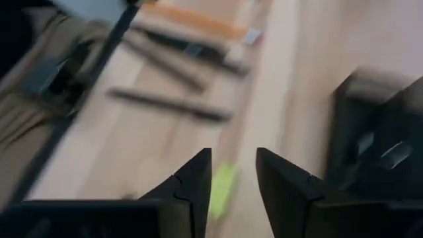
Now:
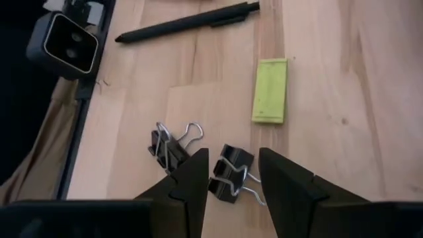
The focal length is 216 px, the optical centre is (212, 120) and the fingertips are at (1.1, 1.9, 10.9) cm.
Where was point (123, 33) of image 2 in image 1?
[116, 87]
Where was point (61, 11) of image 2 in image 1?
[69, 56]
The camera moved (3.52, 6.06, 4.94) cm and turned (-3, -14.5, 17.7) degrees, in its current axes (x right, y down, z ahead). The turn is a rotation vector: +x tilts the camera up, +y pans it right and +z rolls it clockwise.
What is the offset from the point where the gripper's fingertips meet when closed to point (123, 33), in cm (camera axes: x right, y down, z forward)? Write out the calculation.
In image 1: (116, 87)
Lens distortion: small
With the camera's turn undone = (116, 87) rotated by (3, 14.5, -17.7) degrees = (168, 99)
Parallax in y = 99 − 33 = 66 px
Pixels from centre = 99 − 120 = -21 px
Depth = (focal length × move down − pixels from centre × move ahead) / parallax = (216 × 6.06 − (-21) × 4.94) / 66 = (1308.96 − (-103.74)) / 66 = 1412.7 / 66 = 21.4 cm
Right of the camera = (x − centre x) × depth / focal length = (123 − 212) × 21.4 / 216 = -8.8 cm
Down from the camera = (y − centre y) × depth / focal length = (33 − 120) × 21.4 / 216 = -8.6 cm
Offset = (right, down, depth) − fingertips = (-8.8, -8.6, 21.4) − (1.1, 1.9, 10.9) = (-9.9, -10.5, 10.5) cm
Would the fingertips close on that exact spot? no
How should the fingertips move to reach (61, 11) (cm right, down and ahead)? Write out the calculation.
In image 1: (69, 56)
Lens distortion: small
With the camera's turn undone = (69, 56) rotated by (3, 14.5, -17.7) degrees = (124, 86)
Parallax in y = 86 − 11 = 75 px
Pixels from centre = 86 − 120 = -34 px
Depth = (focal length × move down − pixels from centre × move ahead) / parallax = (216 × 6.06 − (-34) × 4.94) / 75 = (1308.96 − (-167.96)) / 75 = 1476.92 / 75 = 19.7 cm
Right of the camera ≈ -14.0 cm
Down from the camera ≈ -10.0 cm
Offset = (right, down, depth) − fingertips = (-14.0, -10.0, 19.7) − (1.1, 1.9, 10.9) = (-15.1, -11.9, 8.8) cm
Would the fingertips close on that exact spot? no
